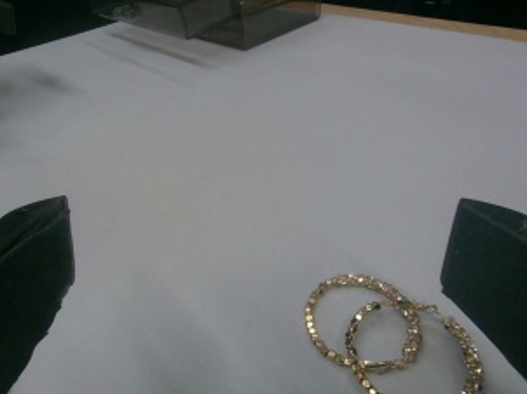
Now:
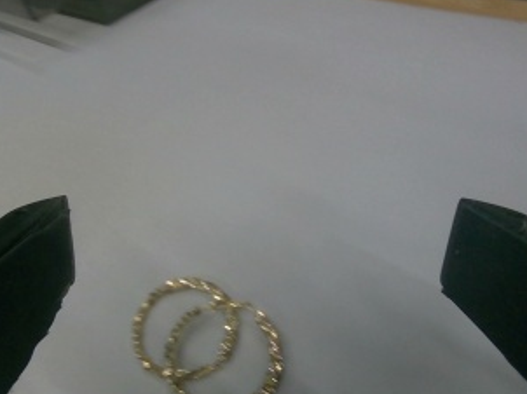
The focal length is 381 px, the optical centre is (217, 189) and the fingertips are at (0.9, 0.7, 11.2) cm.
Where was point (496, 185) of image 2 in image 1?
out of view
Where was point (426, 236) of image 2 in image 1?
out of view
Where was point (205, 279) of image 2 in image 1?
[379, 279]
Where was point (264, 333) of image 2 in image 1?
[454, 337]
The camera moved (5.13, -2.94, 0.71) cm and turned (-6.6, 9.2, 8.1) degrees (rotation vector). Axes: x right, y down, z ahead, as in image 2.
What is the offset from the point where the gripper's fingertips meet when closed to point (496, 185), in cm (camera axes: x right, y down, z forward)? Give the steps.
In image 1: out of view, so can't triangulate
Estimated depth ≈ 19.0 cm
Right of the camera ≈ 14.1 cm
Down from the camera ≈ -0.2 cm
From the fingertips = (right, down, depth) - fingertips = (14.1, -0.2, 19.0) - (0.9, 0.7, 11.2) = (13.2, -0.9, 7.8) cm
Between the fingers? no
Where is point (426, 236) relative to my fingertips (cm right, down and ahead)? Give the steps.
In image 1: out of view, so can't triangulate
Estimated depth ≈ 17.4 cm
Right of the camera = (x - centre x) × depth / focal length = (426 - 217) × 17.4 / 381 = 9.5 cm
Down from the camera = (y - centre y) × depth / focal length = (236 - 189) × 17.4 / 381 = 2.1 cm
From the fingertips = (right, down, depth) - fingertips = (9.5, 2.1, 17.4) - (0.9, 0.7, 11.2) = (8.6, 1.4, 6.2) cm
Between the fingers? no
